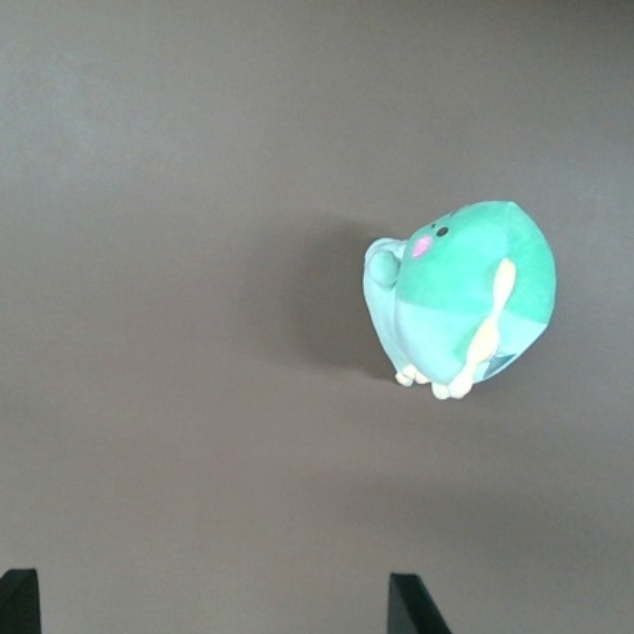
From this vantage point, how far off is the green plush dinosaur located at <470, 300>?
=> 37.6 cm
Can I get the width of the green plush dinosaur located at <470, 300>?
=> 10.9 cm
